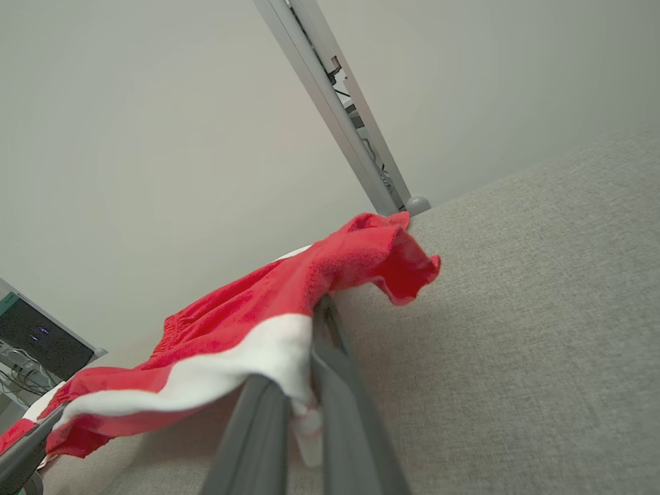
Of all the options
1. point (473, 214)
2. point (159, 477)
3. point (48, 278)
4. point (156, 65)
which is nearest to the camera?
point (159, 477)

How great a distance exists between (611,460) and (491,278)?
4.44 inches

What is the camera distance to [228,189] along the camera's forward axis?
0.575 meters

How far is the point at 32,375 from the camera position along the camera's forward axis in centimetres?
117.4

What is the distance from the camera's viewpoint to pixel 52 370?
3.812 ft

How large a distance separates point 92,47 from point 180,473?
0.571 metres

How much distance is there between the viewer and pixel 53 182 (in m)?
0.590

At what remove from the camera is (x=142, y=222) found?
622 millimetres

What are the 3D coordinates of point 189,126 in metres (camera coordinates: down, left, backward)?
(-0.191, 0.223, -0.519)

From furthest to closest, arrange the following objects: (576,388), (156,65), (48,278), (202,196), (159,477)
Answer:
(48,278) > (202,196) > (156,65) > (159,477) > (576,388)

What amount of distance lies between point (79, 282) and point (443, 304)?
81.9 cm

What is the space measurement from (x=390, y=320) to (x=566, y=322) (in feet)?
0.322

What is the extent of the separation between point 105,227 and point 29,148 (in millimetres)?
187

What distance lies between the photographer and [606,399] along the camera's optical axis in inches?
5.61

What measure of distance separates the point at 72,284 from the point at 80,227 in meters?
0.175

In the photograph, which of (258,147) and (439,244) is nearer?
(439,244)

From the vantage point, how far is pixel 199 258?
665 mm

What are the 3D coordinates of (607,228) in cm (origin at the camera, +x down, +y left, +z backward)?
(-1.1, -16.3, -20.9)

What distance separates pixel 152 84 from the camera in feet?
1.601

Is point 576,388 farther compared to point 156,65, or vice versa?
point 156,65

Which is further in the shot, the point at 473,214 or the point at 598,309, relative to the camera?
the point at 473,214

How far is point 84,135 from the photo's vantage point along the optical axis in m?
0.538

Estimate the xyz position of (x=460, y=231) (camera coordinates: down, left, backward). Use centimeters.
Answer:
(-1.3, -10.4, -28.1)
